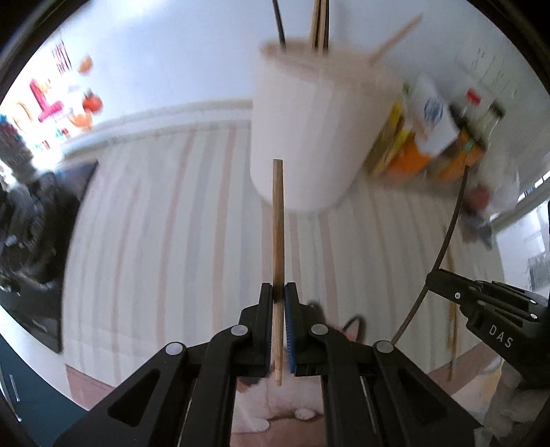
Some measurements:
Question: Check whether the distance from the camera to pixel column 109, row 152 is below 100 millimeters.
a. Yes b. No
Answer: b. No

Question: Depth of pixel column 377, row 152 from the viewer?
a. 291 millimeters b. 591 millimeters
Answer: a. 291 millimeters

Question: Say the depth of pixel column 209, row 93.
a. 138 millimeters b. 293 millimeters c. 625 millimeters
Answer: b. 293 millimeters

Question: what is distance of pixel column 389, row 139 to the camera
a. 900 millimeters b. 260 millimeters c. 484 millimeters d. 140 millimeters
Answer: b. 260 millimeters

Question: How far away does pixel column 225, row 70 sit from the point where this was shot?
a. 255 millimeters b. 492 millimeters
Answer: a. 255 millimeters

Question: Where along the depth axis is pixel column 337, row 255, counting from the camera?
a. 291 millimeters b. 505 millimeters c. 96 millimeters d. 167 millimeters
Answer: a. 291 millimeters

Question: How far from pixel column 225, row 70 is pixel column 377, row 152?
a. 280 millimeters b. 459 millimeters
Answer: a. 280 millimeters

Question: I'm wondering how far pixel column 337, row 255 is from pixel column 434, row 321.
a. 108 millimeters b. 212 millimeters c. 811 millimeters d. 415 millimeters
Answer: b. 212 millimeters

